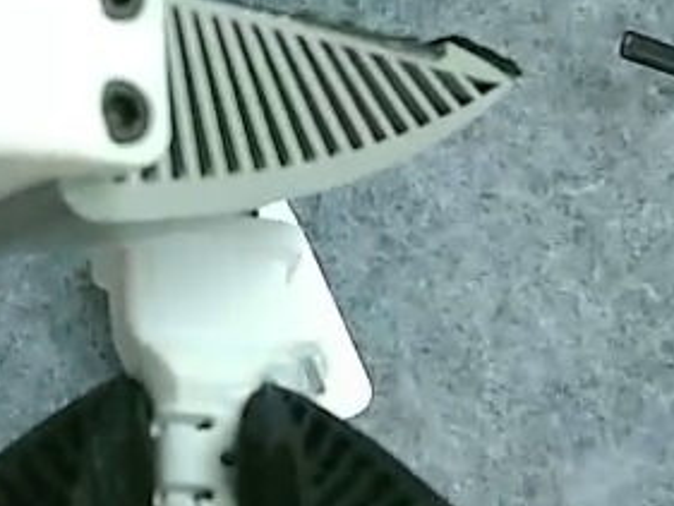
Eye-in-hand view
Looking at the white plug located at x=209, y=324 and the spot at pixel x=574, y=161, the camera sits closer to the white plug located at x=209, y=324.
